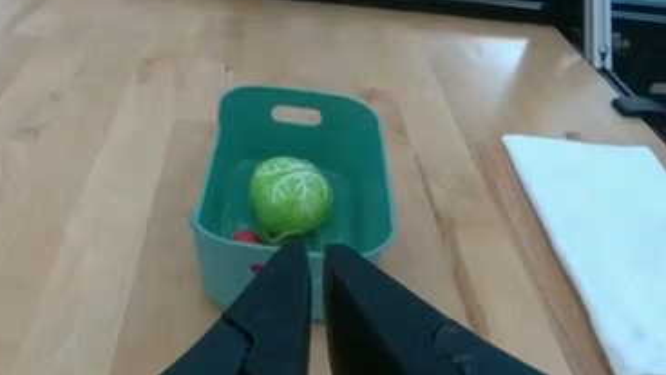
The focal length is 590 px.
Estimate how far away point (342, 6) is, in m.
0.678
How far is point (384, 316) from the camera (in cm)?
7.5
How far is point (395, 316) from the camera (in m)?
0.075
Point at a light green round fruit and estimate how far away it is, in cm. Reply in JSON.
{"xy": [292, 196], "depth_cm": 32.7}
